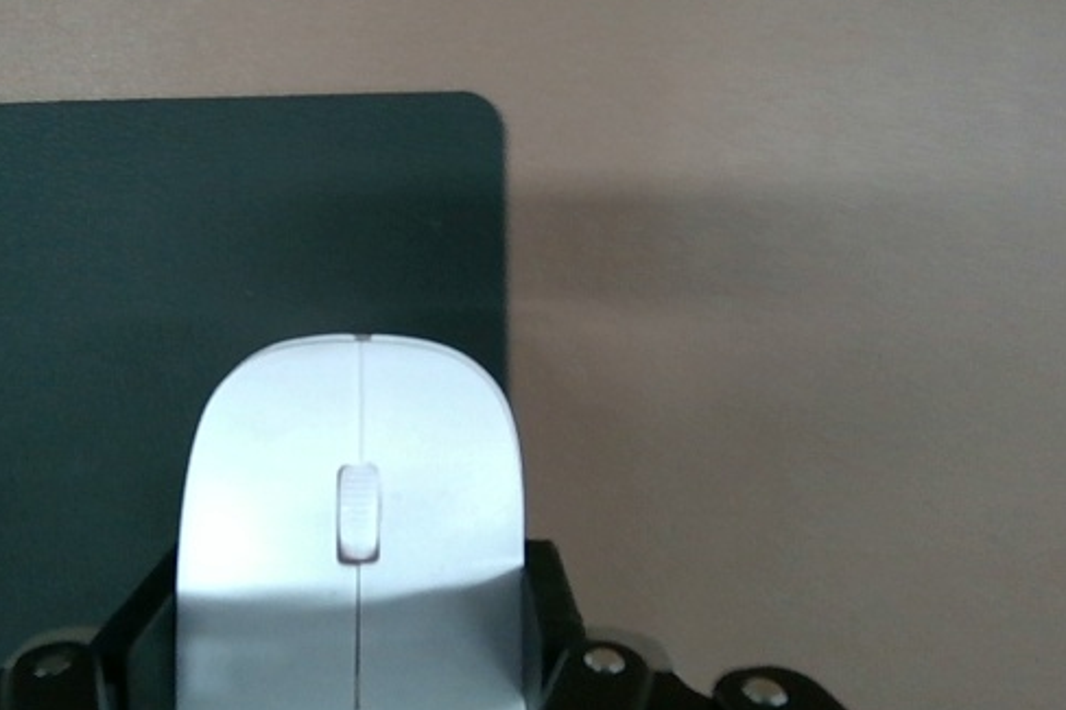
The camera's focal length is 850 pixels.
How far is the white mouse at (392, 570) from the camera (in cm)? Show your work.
Actual size ≈ 5.5 cm
Edge pixels: (178, 570), (520, 570)
Size in the image = 520 − 178 = 342 px
Distance = focal length × actual size / size in the image = 850 × 5.5 / 342 = 13.7 cm
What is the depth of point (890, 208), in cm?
22.6
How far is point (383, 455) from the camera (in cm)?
13.8
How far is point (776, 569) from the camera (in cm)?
23.6
